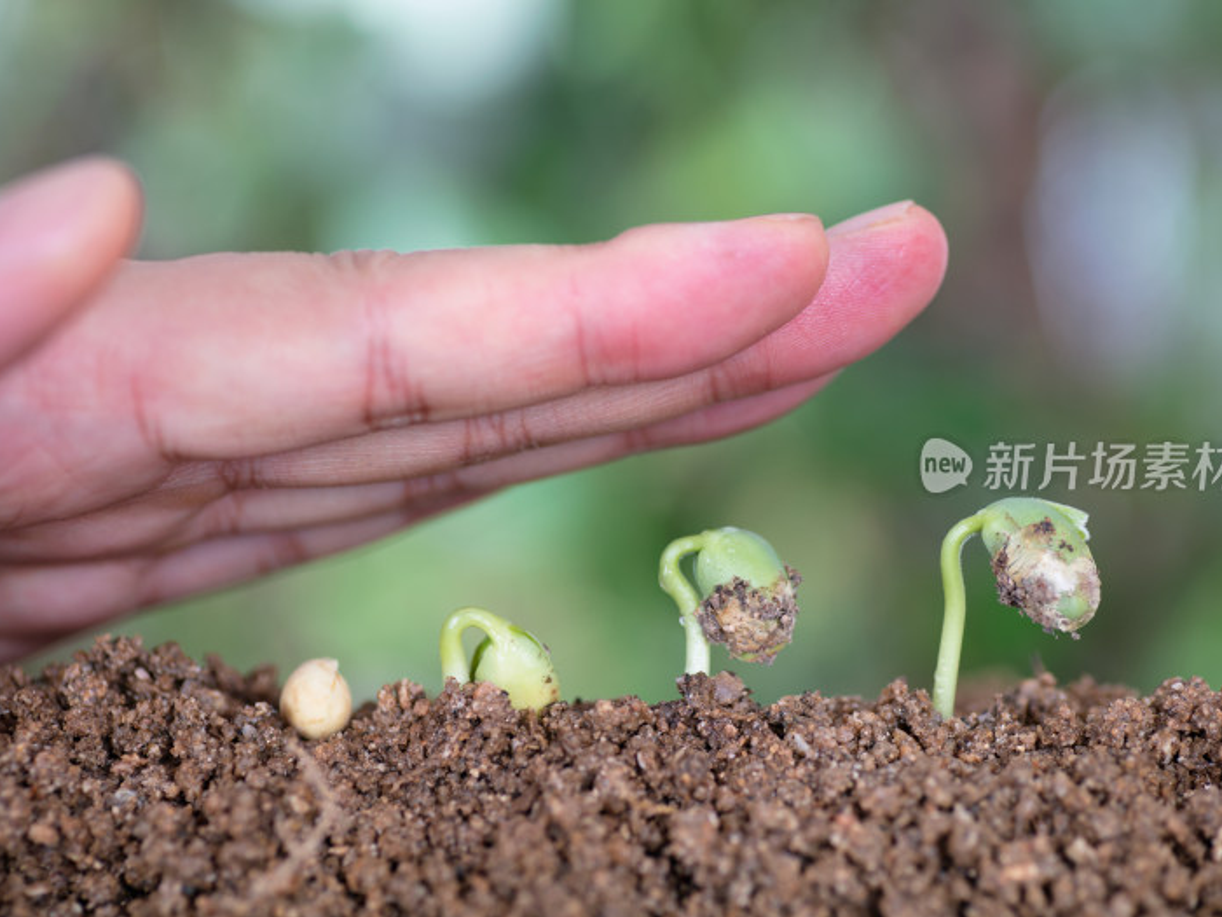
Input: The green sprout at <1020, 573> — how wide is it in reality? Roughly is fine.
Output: Around 16 mm, I'd say.
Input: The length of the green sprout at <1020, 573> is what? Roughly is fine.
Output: About 24 mm, I think.
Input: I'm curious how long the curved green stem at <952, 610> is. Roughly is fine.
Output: It's about 21 mm long.
